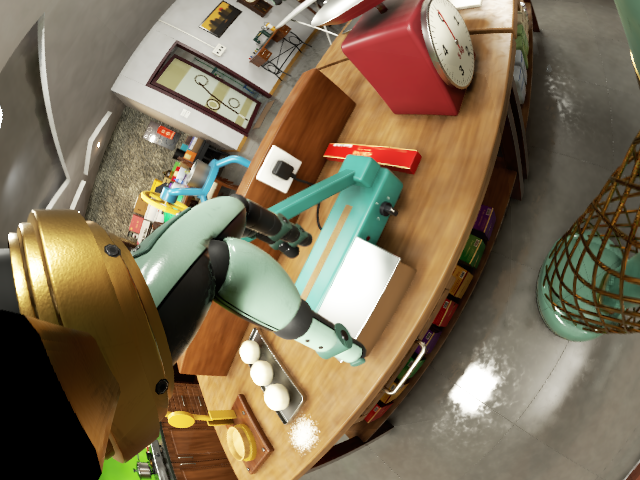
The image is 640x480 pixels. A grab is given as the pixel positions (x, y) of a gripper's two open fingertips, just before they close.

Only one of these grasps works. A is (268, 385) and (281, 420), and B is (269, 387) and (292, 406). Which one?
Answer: B

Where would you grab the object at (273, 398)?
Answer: [[275, 380], [288, 411]]

